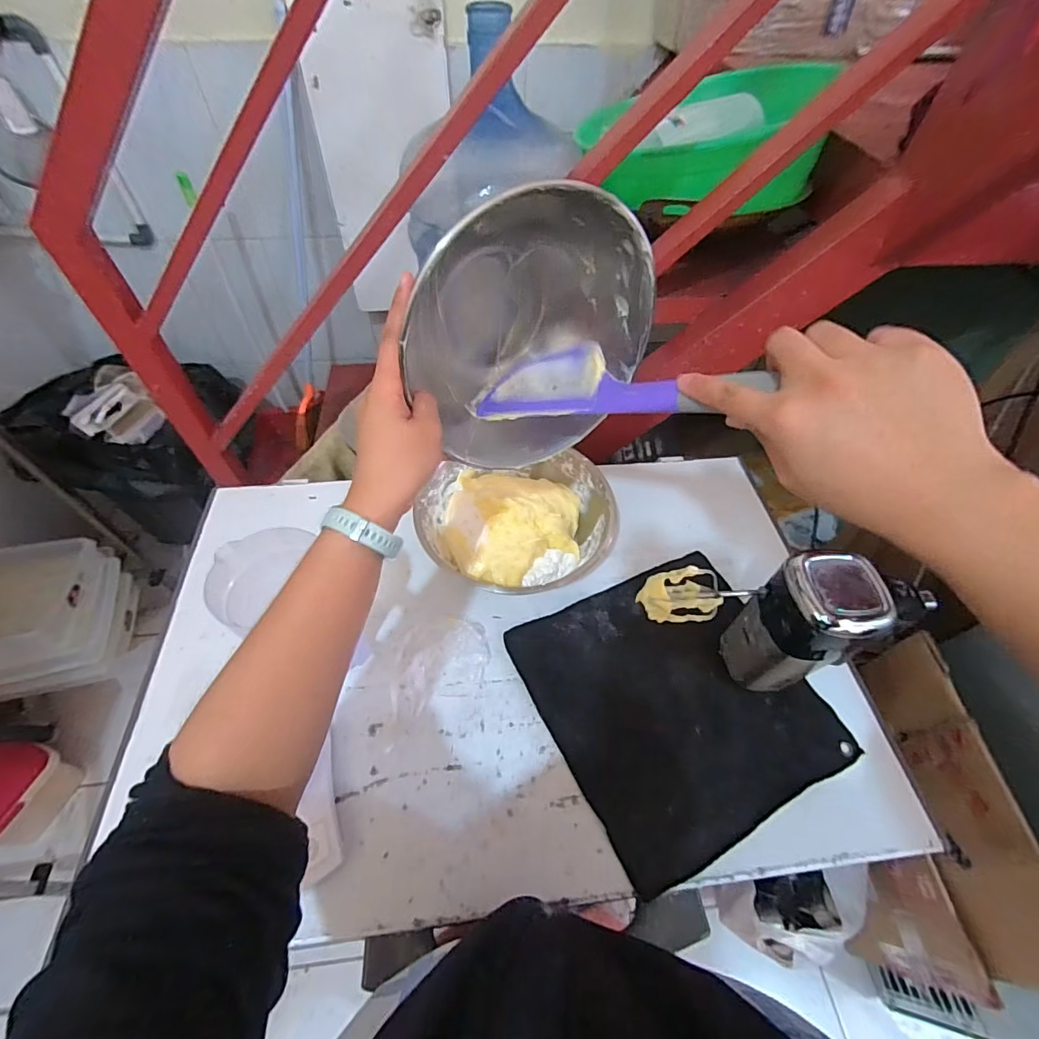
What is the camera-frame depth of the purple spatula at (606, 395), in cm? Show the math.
Edges: (479, 397), (776, 387)
Physical span across the line of sight ≈ 23.1 cm
Span in pixels = √((776 − 479)² + (397 − 387)²) = 297 px
Focal length ≈ 470 px
Depth = focal length × physical span ÷ span in pixels = 470 × 23.1 ÷ 297 = 36.6 cm
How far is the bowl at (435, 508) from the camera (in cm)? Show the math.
Edges: (412, 522), (619, 522)
Physical span across the line of sight ≈ 27.4 cm
Span in pixels = 619 − 412 = 207 px
Depth = focal length × physical span ÷ span in pixels = 470 × 27.4 ÷ 207 = 62.2 cm
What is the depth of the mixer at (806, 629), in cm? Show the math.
Edges: (650, 620), (907, 584)
Physical span across the line of sight ≈ 26.6 cm
Span in pixels = √((907 − 650)² + (620 − 584)²) = 260 px
Depth = focal length × physical span ÷ span in pixels = 470 × 26.6 ÷ 260 = 48.1 cm
